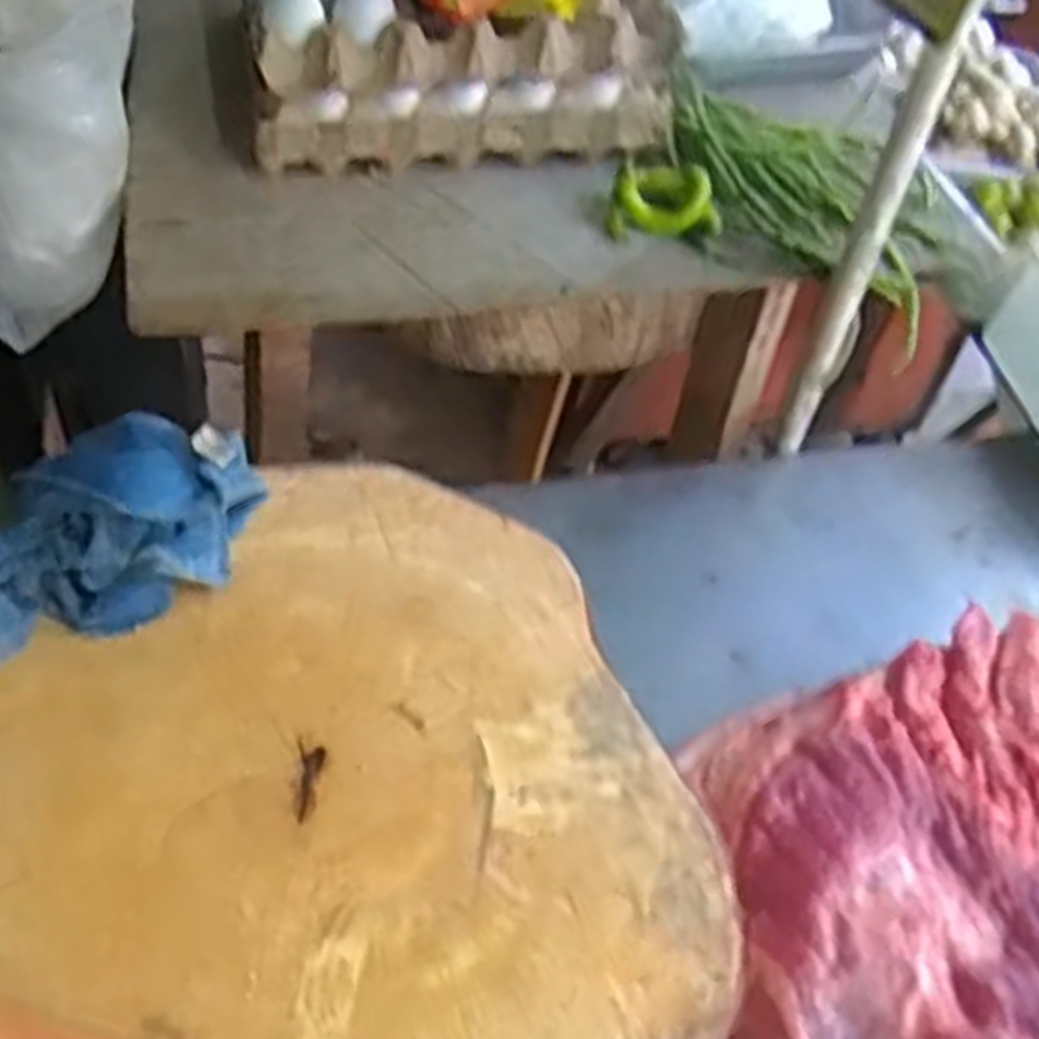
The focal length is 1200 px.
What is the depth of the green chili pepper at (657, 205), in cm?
84.6
